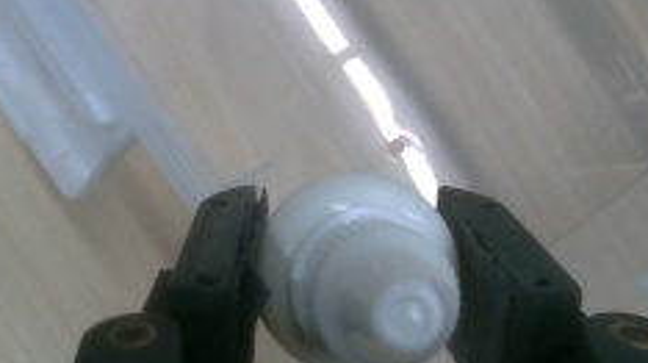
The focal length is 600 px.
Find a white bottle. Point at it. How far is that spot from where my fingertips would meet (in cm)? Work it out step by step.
Where the fingertips would meet: pixel (337, 228), depth ≈ 11.2 cm
White bottle: pixel (361, 278), depth ≈ 7.7 cm
Ahead = object depth − fingertip depth = 7.7 − 11.2 = -3.5 cm
Right of the fingertips ≈ 0.0 cm
Down from the fingertips ≈ 0.4 cm
Straight-line distance = √(ahead² + right² + down²) = √((-3.5)² + 0.0² + 0.4²) = 3.5 cm
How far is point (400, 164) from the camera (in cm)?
25.4
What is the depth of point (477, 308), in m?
0.084
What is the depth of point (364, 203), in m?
0.087
